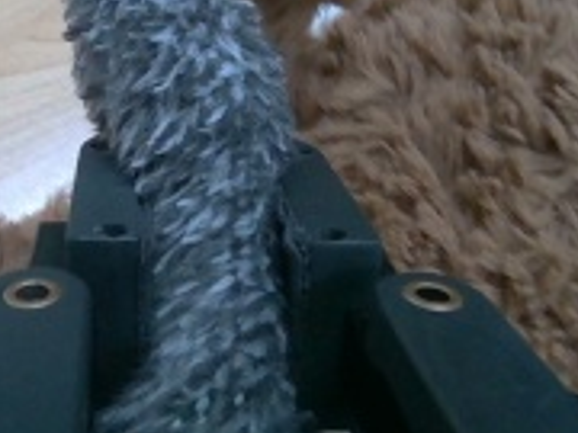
<question>Is the grey furry strip @ (178, 123) further back in the scene than the spot at (27, 408)?</question>
<answer>Yes.</answer>
<question>Estimate the distance between the camera and the spot at (158, 309). No need to be exact. Don't use digits.</question>
<answer>Eighty-six millimetres.</answer>
<question>What's the distance from my viewpoint to the spot at (441, 344)? No need to be exact. Don't use digits.</question>
<answer>Seventy-two millimetres.</answer>
<question>I'd like to know the distance between the spot at (27, 408) and the spot at (245, 107). No need to be exact. Don't use digits.</question>
<answer>Fifty-five millimetres.</answer>
<question>Is the spot at (245, 107) less than 50 millimetres out from the lens?</question>
<answer>No.</answer>
<question>How far are the grey furry strip @ (178, 123) and the spot at (168, 27) from each other? No need to be exact. Don't use digits.</question>
<answer>Sixteen millimetres.</answer>
<question>Guess how far the spot at (194, 11) is from the lens. No need to be exact. Don't use digits.</question>
<answer>One hundred two millimetres.</answer>
